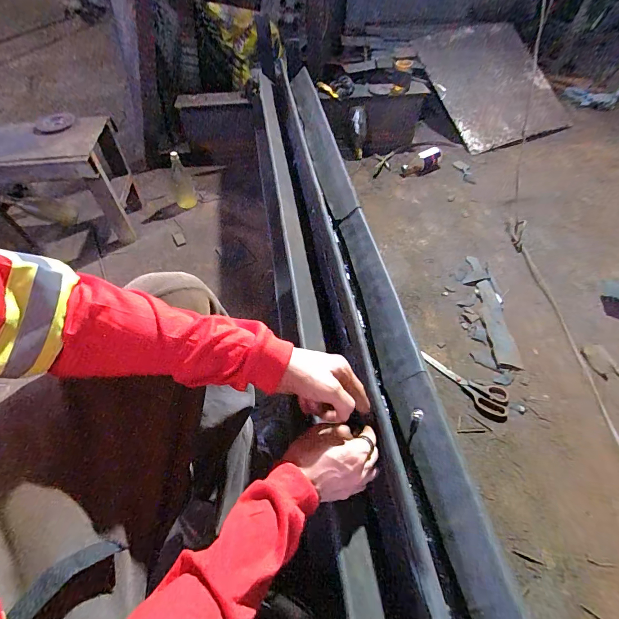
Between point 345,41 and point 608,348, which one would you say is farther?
point 345,41

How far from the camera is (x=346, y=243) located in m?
0.68

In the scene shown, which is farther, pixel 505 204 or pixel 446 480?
pixel 505 204

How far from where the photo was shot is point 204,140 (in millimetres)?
1419

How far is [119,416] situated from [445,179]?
128.5 cm

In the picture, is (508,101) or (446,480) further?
(508,101)

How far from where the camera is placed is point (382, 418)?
1.346ft

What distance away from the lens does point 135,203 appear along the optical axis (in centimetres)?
120.5

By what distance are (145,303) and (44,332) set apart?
8.2cm

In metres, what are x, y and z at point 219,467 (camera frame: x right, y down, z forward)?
(-0.121, 0.212, 0.449)

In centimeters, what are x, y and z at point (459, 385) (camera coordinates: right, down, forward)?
(35.0, 17.8, 78.0)

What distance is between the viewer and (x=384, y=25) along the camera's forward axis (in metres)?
1.53

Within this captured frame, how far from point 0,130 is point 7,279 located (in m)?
0.98

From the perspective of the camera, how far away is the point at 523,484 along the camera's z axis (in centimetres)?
65.6

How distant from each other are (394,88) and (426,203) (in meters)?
0.47

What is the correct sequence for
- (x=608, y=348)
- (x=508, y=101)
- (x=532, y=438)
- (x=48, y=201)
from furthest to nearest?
(x=508, y=101) > (x=48, y=201) > (x=608, y=348) > (x=532, y=438)

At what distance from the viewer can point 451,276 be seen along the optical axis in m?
0.99

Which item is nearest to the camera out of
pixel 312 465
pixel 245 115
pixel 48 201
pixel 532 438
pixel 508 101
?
pixel 312 465

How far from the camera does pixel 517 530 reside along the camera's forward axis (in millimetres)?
613

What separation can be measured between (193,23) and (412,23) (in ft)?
3.10

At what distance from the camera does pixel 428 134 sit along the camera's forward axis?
1.37m

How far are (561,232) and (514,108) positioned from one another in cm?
69.4

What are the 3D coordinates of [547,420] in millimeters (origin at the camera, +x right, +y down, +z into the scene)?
(520, 243, 730)
